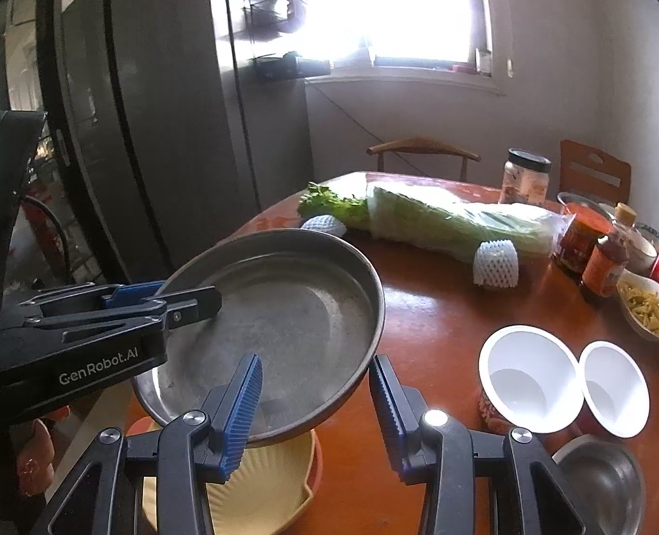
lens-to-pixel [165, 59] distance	25.0in.
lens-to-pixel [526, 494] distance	1.6in.
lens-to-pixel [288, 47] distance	37.3in.
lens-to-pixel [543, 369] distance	8.6in.
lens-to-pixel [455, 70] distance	39.9in.
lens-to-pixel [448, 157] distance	47.0in.
